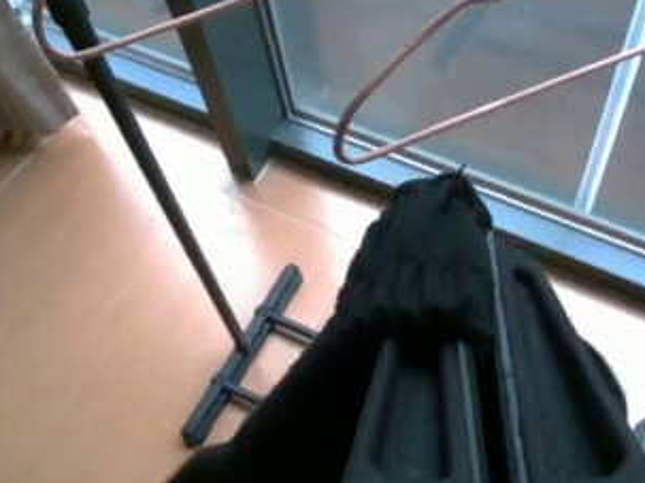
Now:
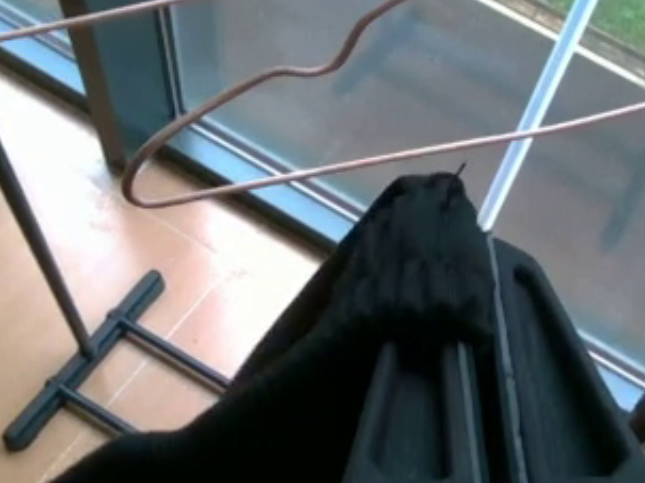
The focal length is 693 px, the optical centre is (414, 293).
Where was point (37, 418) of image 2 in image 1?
[208, 413]
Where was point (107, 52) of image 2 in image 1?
[221, 61]
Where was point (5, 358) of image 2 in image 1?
[172, 362]
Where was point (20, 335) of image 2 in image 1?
[181, 339]
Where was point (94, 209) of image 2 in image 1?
[228, 215]
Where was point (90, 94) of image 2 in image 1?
[210, 106]
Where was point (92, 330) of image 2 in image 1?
[245, 327]
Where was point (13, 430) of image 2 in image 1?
[190, 427]
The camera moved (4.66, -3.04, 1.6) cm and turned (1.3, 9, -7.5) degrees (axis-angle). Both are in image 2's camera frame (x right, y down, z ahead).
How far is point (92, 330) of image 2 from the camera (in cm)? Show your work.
Match in image 1: (245, 327)
Lens distortion: small
Without the rotation = (245, 327) rotated by (-1.3, -9, 7.5) degrees = (120, 314)
Parallax in x = 120 − 92 = 28 px
Pixels from centre = 120 − 414 = -294 px
Depth = (focal length × move right − pixels from centre × move ahead) ÷ parallax = (693 × 4.66 − (-294) × 1.6) ÷ 28 = (3229.38 − (-470.4)) ÷ 28 = 3699.78 ÷ 28 = 132.1 cm
